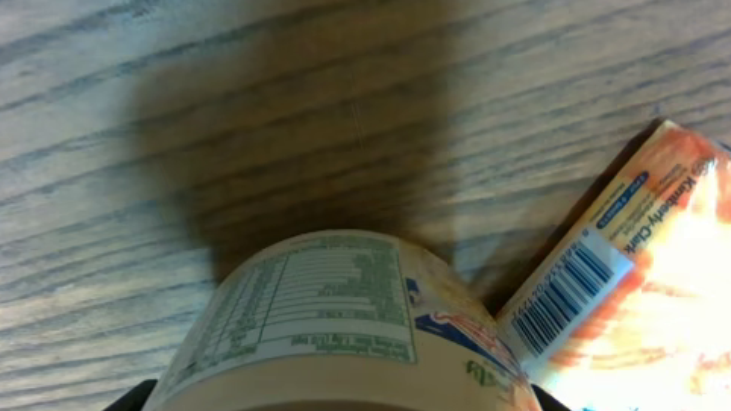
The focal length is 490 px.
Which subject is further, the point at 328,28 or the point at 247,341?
the point at 328,28

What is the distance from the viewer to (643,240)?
0.103 metres

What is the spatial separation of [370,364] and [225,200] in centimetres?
5.8

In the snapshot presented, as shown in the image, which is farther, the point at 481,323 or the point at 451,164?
the point at 451,164

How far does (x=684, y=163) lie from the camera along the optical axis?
10.2 centimetres

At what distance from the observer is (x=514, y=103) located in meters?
0.105

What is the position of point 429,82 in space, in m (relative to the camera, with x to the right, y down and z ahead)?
(0.013, -0.025, 0.101)

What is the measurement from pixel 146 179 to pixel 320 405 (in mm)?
68

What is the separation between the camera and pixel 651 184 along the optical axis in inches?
4.18

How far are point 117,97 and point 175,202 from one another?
2.4cm

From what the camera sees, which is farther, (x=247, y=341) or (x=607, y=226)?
(x=607, y=226)

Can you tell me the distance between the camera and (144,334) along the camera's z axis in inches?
4.81

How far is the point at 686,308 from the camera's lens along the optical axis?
106mm

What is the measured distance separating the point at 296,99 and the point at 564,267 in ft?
0.234

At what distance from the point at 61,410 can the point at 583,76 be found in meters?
0.157

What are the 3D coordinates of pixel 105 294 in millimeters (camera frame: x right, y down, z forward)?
(-63, 22, 116)

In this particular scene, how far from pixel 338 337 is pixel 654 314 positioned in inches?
2.93

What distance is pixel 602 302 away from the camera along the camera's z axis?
106 millimetres

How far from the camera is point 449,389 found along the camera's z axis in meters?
0.064

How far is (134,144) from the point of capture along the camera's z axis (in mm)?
100

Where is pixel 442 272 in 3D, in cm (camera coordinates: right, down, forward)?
(1.6, 1.4, 10.3)
